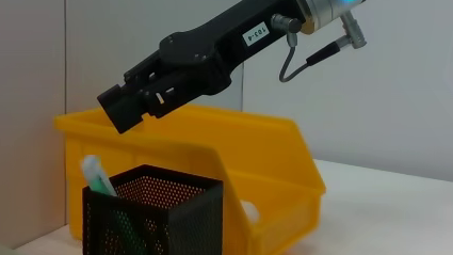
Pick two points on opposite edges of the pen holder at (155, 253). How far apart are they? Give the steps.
Real size ≈ 9.7 cm
Opposite edges: (82, 241), (222, 241)
Size in the image = 222 - 82 = 140 px
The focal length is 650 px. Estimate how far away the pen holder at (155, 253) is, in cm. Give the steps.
Distance = focal length · real size / size in the image = 650 · 9.7 / 140 = 45.0 cm
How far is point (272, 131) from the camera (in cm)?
62.2
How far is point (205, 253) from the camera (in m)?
0.445
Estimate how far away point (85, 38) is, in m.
0.662
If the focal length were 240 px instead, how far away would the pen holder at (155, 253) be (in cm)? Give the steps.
Distance = focal length · real size / size in the image = 240 · 9.7 / 140 = 16.6 cm
